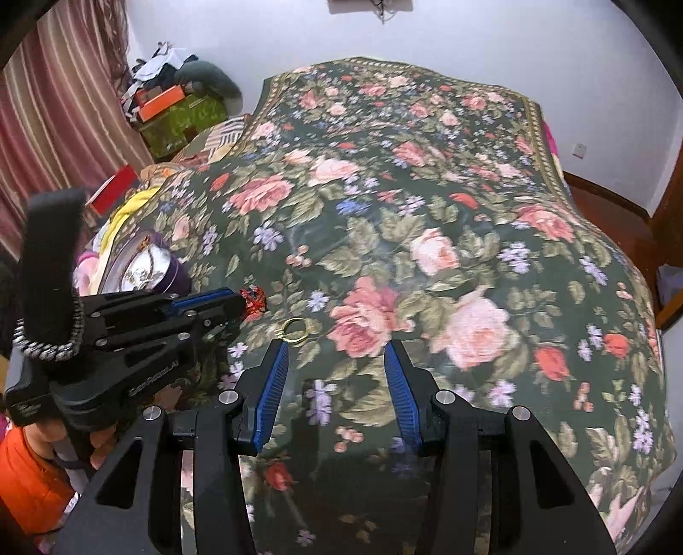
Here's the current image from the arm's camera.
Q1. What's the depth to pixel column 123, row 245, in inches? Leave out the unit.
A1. 10.6

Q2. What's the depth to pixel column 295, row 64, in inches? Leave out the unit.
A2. 43.3

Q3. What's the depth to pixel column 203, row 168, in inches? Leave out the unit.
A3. 12.5

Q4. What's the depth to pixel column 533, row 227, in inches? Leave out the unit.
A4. 5.8

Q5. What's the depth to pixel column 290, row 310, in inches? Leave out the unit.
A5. 7.4

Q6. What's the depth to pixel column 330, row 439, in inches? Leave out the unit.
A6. 4.7

